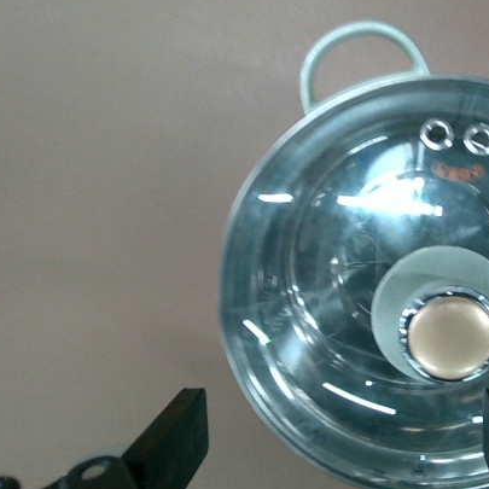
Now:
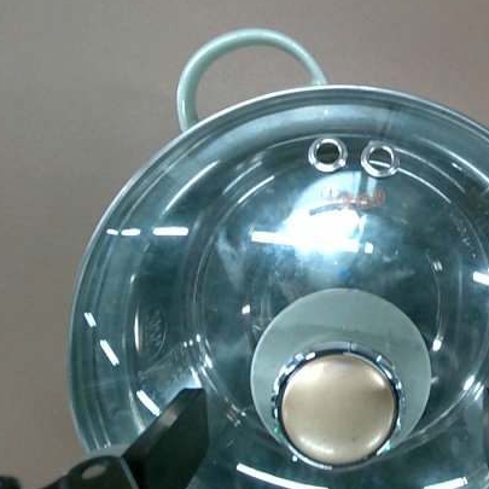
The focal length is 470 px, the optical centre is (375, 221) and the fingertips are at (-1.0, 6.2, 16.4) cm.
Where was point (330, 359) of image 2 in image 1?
[445, 300]
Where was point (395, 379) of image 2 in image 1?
out of view
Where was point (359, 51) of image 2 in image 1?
[435, 29]
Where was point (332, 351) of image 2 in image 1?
[446, 294]
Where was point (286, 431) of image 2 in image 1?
[412, 354]
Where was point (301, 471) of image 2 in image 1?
[379, 394]
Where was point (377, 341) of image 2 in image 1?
[477, 287]
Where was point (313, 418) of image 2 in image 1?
[433, 344]
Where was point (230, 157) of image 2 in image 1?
[344, 133]
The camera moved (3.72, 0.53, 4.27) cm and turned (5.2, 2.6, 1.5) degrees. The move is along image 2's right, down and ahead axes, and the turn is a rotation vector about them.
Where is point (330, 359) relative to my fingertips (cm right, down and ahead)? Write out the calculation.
Match in image 1: (445, 300)
Lens distortion: small
Without the rotation = (445, 300) rotated by (-5.2, -2.6, -1.5) degrees = (427, 342)
Disparity in x = 427 - 330 = 97 px
Pixels from centre = 427 - 375 = 52 px
Depth = (focal length · move right - pixels from centre · move ahead) / disparity = (470 · 3.72 - 52 · 4.27) / 97 = (1748.4 - 222.04) / 97 = 1526.36 / 97 = 15.7 cm
Right of the camera = (x - centre x) · depth / focal length = (330 - 375) · 15.7 / 470 = -1.5 cm
Down from the camera = (y - centre y) · depth / focal length = (359 - 221) · 15.7 / 470 = 4.6 cm
Offset = (right, down, depth) - fingertips = (-1.5, 4.6, 15.7) - (-1.0, 6.2, 16.4) = (-0.5, -1.6, -0.7) cm
Would closing now pinch that exact spot? maybe
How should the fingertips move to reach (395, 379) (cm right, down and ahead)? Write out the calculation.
Match in image 1: out of view, so can't triangulate
Depth ≈ 15.5 cm
Right of the camera = (x - centre x) · depth / focal length = (395 - 375) · 15.5 / 470 = 0.7 cm
Down from the camera = (y - centre y) · depth / focal length = (379 - 221) · 15.5 / 470 = 5.2 cm
Offset = (right, down, depth) - fingertips = (0.7, 5.2, 15.5) - (-1.0, 6.2, 16.4) = (1.7, -1.0, -0.9) cm
Would closing now pinch that exact spot? maybe
